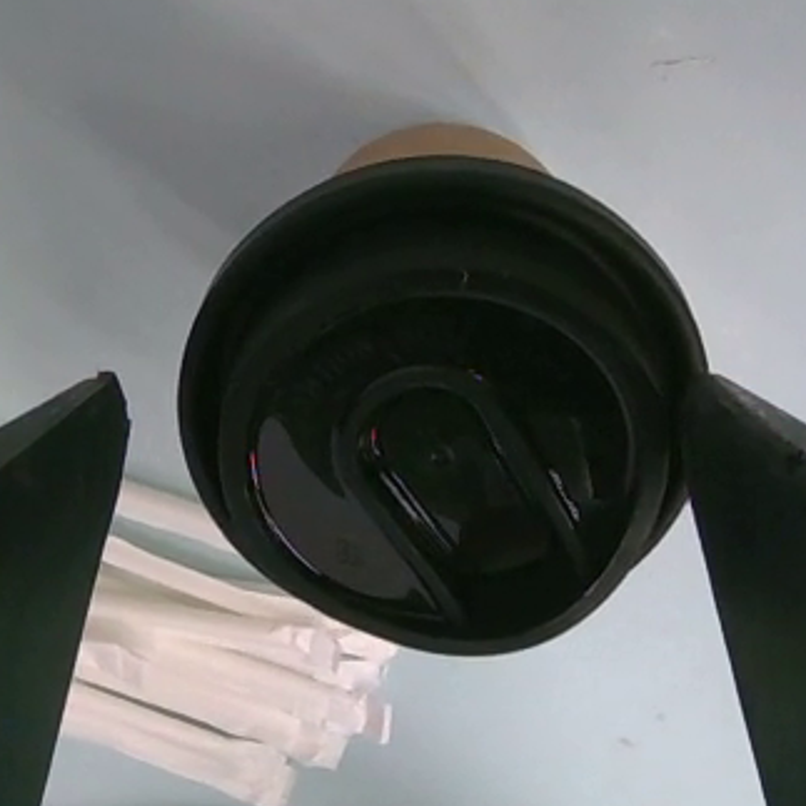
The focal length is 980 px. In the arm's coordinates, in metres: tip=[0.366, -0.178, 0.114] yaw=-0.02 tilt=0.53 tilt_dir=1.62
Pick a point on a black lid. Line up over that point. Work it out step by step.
Black lid: at (442, 355)
Spot straight below the gripper: (398, 401)
Gap right in the picture ≈ 0.007 m
Gap up in the picture ≈ 0.007 m
Picture right, in the arm's axes = (cos(yaw), sin(yaw)) = (cos(-0.02), sin(-0.02)) = (1.000, -0.020)
Picture up, in the arm's axes = (-sin(yaw), cos(yaw)) = (0.020, 1.000)
Move = gap right × picture right + gap up × picture up = 0.007 × (1.000, -0.020) + 0.007 × (0.020, 1.000) = (0.007, 0.007) m
Target = tip + move = (0.366, -0.178) + (0.007, 0.007) = (0.373, -0.171) m
Distance to move = √(0.007² + 0.007²) = 0.010 m
Already lined up (within 0.02 m)? 0.010 < 0.02, so yes
